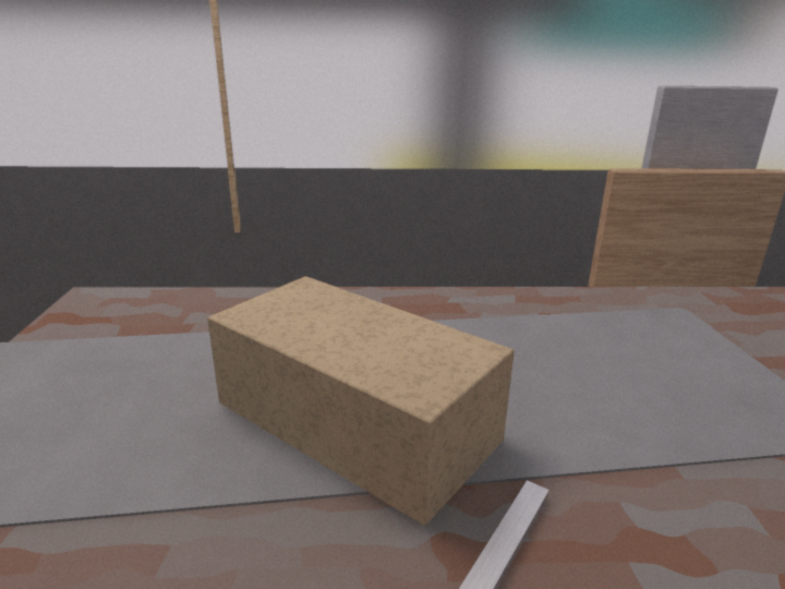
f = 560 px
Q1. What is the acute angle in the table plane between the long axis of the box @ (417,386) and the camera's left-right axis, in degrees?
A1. 38 deg

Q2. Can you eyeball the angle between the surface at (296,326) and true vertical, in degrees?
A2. 90 deg

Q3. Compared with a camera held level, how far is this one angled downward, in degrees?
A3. 25 deg

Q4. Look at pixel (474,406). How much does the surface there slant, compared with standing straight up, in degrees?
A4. 0 deg

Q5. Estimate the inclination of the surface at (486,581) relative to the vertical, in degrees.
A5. 90 deg

